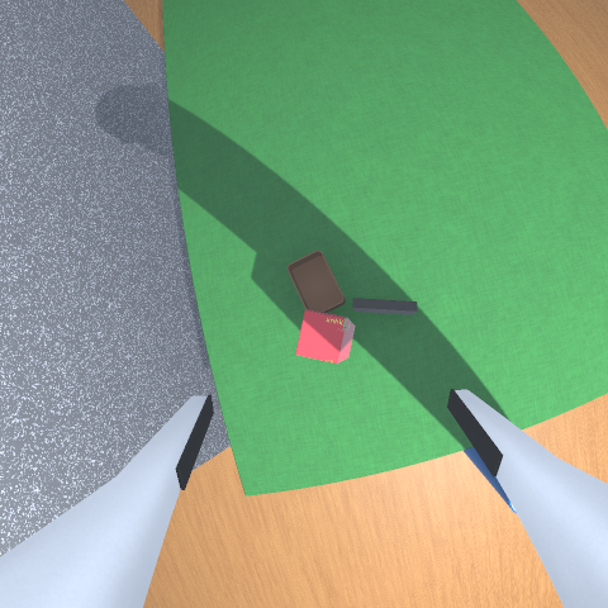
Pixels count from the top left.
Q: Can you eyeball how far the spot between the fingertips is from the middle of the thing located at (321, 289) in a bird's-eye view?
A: 14.3 cm
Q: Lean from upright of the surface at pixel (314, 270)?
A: 90 deg
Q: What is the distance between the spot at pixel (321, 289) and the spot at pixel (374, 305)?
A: 11.7 cm
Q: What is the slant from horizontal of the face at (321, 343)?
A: 0 deg
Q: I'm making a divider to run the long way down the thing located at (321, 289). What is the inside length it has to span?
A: 9.2 cm
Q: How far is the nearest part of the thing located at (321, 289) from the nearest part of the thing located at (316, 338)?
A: 1.1 cm
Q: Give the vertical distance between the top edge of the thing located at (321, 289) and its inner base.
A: 2.8 cm
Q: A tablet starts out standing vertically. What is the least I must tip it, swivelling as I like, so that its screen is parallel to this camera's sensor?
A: 78 deg
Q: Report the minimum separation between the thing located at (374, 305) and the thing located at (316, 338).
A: 2.3 cm
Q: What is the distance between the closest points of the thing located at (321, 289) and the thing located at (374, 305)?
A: 1.7 cm
